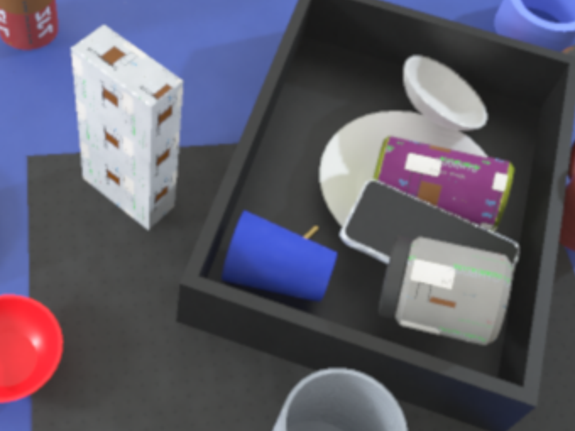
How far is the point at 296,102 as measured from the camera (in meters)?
0.906

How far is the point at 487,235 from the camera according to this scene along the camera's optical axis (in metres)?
0.780

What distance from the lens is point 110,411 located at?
27.34 inches

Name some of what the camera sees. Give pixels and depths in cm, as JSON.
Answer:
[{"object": "jar", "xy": [447, 289], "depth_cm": 67.6}, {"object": "bowl", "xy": [4, 349], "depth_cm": 70.4}]

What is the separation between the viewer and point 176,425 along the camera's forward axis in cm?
69.8

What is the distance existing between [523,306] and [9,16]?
1.914 ft

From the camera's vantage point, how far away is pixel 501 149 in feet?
2.993

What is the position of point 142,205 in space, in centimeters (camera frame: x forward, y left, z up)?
(76.7, 13.5, 0.9)

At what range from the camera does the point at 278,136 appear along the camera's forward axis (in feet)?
2.877

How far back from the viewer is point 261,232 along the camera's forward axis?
735mm

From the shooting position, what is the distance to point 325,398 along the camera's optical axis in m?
0.669

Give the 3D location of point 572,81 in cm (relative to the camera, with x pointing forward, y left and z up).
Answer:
(87.9, -28.8, 13.6)
